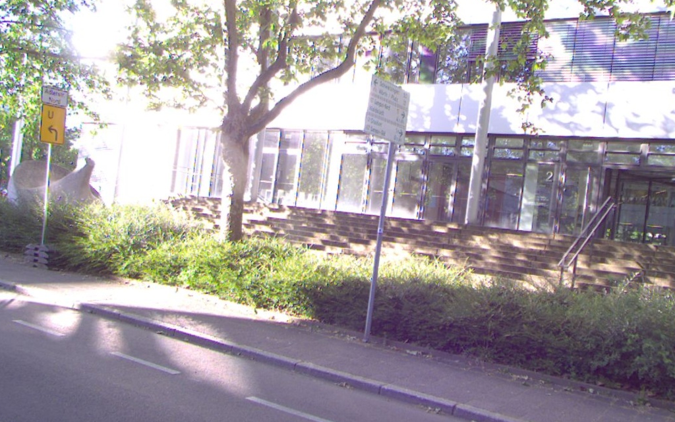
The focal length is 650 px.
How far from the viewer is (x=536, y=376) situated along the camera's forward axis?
26.0 feet

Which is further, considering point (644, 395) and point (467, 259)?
point (467, 259)

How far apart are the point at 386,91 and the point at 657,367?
4.75m

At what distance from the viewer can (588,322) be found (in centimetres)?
783

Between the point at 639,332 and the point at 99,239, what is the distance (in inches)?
386

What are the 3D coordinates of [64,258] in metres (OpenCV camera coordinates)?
(-5.40, 0.91, 13.19)

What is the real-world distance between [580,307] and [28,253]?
38.0ft

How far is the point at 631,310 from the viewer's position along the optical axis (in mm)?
7453

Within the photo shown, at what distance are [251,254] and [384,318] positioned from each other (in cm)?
328

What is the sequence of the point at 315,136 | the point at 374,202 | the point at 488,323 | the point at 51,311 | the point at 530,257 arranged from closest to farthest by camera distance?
1. the point at 488,323
2. the point at 51,311
3. the point at 530,257
4. the point at 374,202
5. the point at 315,136

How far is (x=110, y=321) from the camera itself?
30.5 ft

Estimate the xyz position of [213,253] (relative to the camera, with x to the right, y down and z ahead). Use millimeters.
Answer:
(-2142, 726, 11441)

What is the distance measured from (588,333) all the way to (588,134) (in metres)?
13.7

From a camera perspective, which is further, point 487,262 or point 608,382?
point 487,262

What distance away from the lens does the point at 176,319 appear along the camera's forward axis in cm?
954

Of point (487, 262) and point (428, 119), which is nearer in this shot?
point (487, 262)

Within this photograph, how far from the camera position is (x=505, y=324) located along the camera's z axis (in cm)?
856

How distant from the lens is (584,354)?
7794 mm

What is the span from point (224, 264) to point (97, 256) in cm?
308

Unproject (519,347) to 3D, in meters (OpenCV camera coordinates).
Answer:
(2.37, 1.71, 8.28)

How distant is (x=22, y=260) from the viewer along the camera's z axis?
14.4 m

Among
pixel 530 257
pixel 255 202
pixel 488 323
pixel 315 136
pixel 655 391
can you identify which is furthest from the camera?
pixel 315 136

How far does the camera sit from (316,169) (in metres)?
36.8
